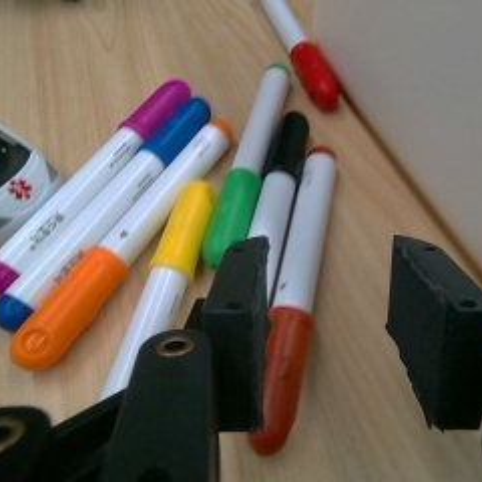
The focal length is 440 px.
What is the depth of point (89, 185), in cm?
18.3
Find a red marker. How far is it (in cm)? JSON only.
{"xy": [312, 69], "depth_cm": 23.9}
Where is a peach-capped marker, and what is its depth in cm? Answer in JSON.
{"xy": [43, 338], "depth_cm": 14.4}
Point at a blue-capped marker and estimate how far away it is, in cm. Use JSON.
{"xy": [23, 298], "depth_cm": 15.1}
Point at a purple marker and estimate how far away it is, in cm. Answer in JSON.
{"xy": [19, 252], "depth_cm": 16.2}
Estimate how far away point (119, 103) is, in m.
0.236
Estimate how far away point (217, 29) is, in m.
0.284
